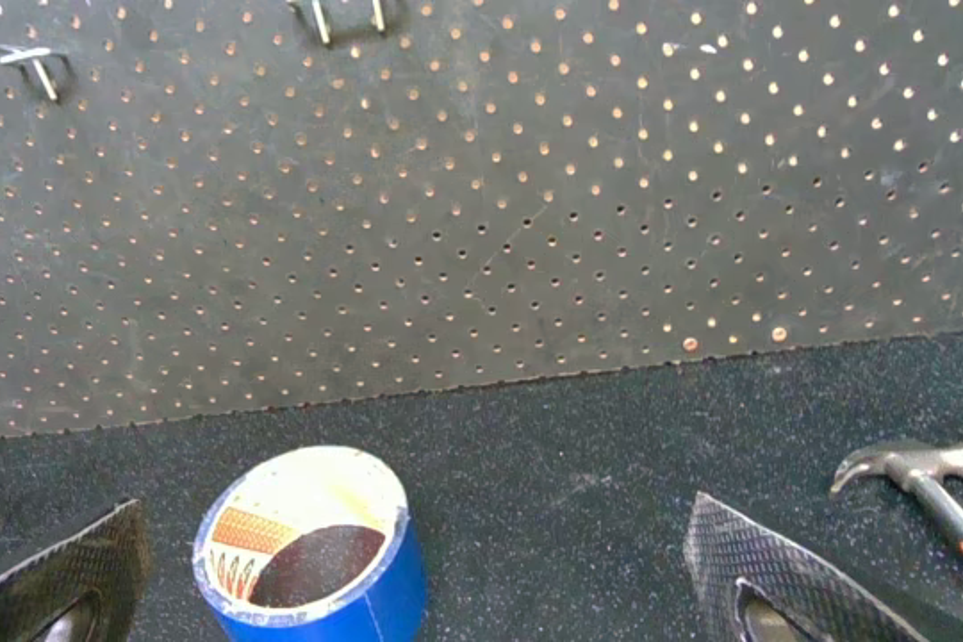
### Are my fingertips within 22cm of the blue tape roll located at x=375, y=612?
yes

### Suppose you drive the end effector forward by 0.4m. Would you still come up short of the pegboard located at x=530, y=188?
no

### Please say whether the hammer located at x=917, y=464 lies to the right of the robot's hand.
yes

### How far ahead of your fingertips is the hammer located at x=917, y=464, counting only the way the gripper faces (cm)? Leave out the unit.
12.7

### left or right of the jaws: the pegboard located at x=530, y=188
right

